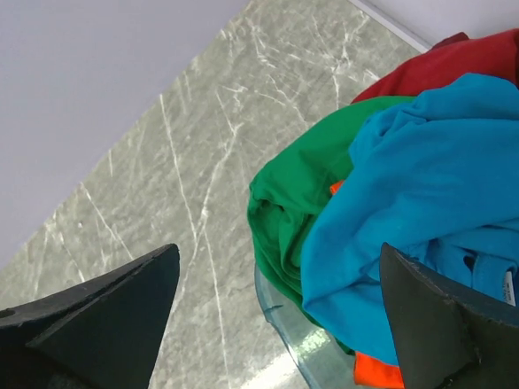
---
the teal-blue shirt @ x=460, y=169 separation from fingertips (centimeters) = 14.8
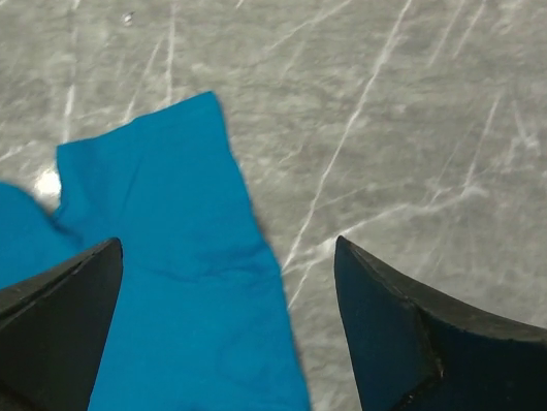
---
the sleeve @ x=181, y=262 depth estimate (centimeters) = 37.1
